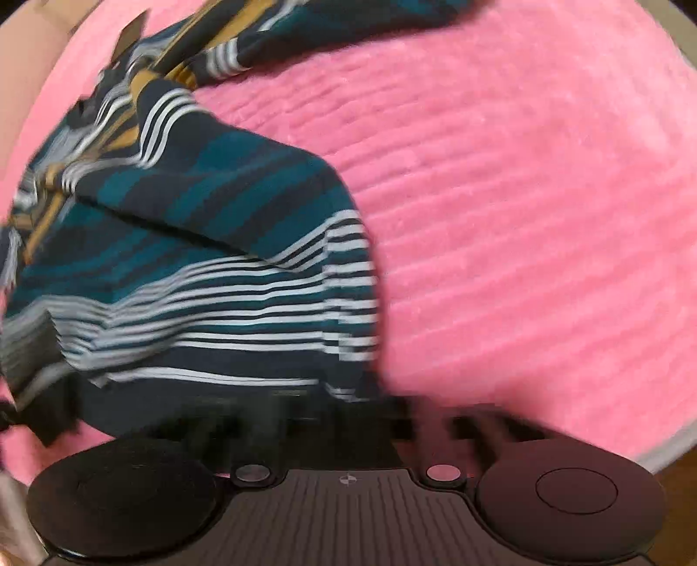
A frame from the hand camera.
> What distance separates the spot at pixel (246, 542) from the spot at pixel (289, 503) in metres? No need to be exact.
0.01 m
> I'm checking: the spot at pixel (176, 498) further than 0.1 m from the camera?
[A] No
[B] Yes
A
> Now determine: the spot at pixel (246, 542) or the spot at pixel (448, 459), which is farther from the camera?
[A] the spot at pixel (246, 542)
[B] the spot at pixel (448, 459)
B
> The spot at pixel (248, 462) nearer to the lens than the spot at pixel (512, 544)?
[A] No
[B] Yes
A
